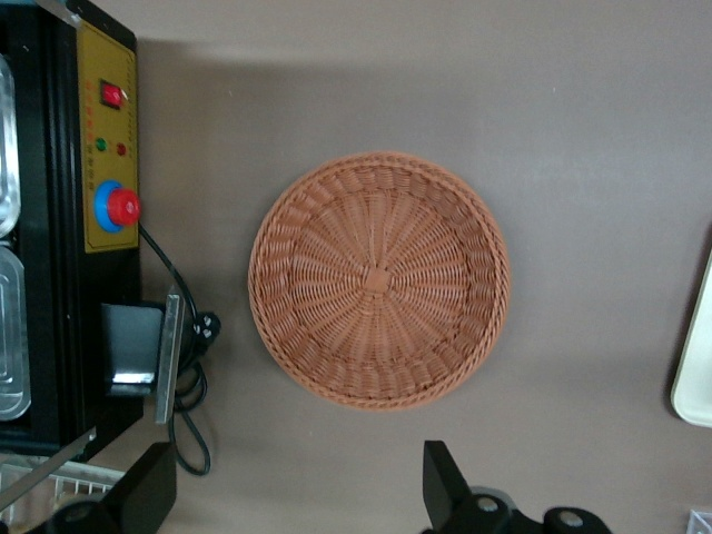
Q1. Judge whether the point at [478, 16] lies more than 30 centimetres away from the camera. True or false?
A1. true

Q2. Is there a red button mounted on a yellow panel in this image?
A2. Yes, a red button is mounted on the yellow panel.

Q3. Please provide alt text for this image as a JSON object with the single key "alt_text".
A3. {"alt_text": "A round woven basket on a plain grey surface, beside a black machine with a yellow control panel."}

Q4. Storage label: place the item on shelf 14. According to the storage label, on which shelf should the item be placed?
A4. Shelf 14

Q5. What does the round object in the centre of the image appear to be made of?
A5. Woven wicker

